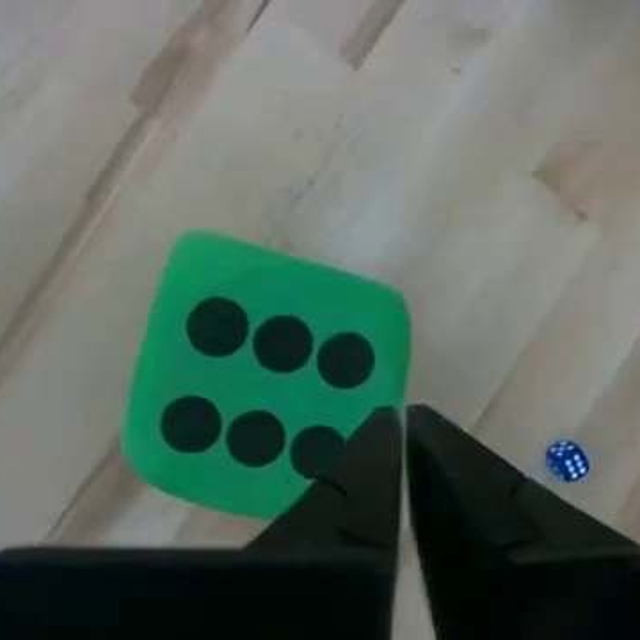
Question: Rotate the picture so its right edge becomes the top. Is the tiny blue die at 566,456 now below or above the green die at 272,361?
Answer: above

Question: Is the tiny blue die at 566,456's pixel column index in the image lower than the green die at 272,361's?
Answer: no

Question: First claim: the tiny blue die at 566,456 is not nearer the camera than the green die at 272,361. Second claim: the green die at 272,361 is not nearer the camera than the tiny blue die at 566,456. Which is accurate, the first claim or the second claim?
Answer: the first claim

